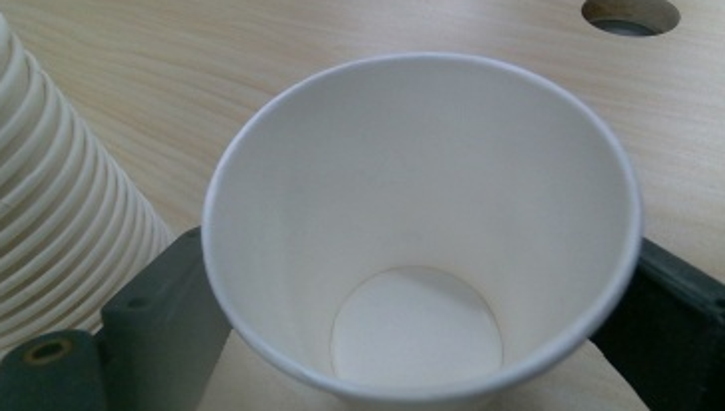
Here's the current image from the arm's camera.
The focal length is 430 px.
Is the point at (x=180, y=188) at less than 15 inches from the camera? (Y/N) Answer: Y
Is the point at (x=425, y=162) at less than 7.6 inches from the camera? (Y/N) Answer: Y
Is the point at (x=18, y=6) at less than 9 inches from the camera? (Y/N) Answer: N
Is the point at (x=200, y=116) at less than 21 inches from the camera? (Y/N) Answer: Y
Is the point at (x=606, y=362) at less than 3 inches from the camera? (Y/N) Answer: N
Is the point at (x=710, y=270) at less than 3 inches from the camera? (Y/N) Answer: N
